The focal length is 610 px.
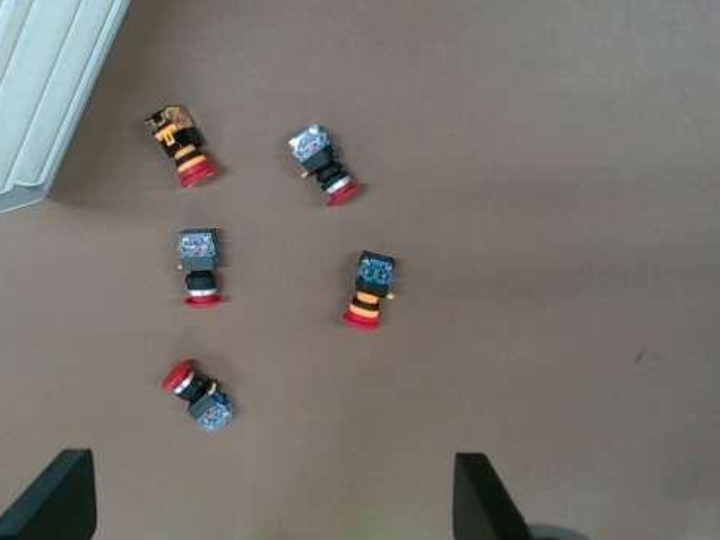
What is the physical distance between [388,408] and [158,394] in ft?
0.838

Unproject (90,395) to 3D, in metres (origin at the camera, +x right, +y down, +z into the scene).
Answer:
(-0.301, 0.141, 0.662)

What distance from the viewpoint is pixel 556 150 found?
2.032 ft

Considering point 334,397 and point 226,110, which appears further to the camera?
point 334,397

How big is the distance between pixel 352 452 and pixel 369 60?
0.422 meters

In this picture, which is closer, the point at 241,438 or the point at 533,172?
the point at 533,172

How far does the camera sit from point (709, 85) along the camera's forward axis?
24.07 inches

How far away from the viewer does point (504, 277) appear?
25.59 inches

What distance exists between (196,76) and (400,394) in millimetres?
396

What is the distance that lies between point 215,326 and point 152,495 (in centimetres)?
22.4

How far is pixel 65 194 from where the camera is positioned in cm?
60.4

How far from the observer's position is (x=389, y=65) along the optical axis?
1.937 feet

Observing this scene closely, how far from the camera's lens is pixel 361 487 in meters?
0.705

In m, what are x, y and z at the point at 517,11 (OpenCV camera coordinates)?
(0.149, -0.245, 0.584)

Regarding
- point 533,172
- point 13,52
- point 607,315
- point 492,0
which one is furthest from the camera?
point 607,315

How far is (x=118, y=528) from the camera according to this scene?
27.77 inches

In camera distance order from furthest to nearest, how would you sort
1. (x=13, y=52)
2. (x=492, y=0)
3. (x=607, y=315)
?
1. (x=607, y=315)
2. (x=492, y=0)
3. (x=13, y=52)

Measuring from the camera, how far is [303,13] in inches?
22.58

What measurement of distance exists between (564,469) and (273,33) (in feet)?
1.858

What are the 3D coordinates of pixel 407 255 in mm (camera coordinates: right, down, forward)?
(48, -15, 639)

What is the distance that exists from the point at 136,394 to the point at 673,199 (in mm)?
603

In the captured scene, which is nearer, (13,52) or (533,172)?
(13,52)

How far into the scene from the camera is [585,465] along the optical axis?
0.709 meters
